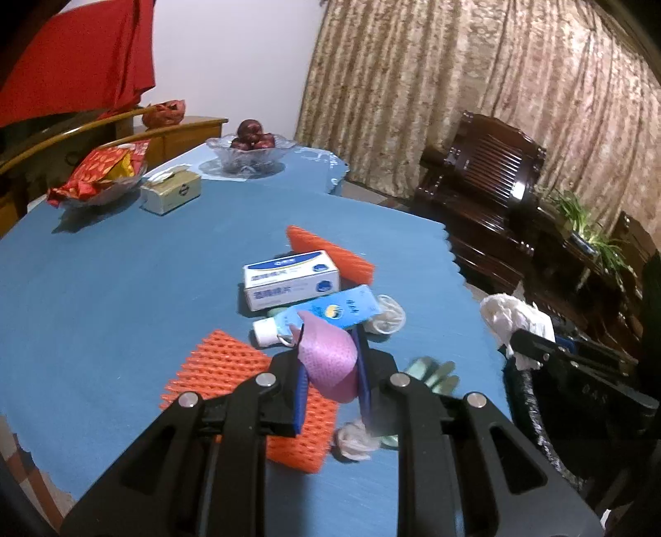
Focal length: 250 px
Input: Give me the range from the camera to the spot at x=379, y=122. (in feet)
Output: 6.5 feet
Input: Could you check if the spot at x=370, y=89 is closer to the camera than 3 feet?
Output: No
Input: I'd like the distance from the camera to the spot at x=456, y=274. (in feet)
Output: 1.4 feet
